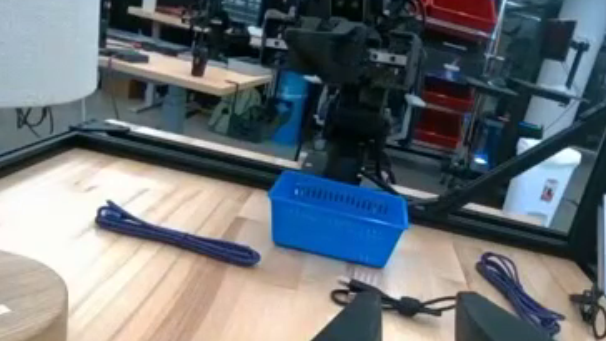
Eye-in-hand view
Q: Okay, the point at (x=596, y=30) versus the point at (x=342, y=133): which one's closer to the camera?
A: the point at (x=342, y=133)
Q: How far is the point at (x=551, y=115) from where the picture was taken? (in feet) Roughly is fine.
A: roughly 13 ft
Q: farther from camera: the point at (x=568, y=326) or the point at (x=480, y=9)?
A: the point at (x=480, y=9)
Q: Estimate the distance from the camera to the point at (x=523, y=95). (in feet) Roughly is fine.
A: roughly 13 ft
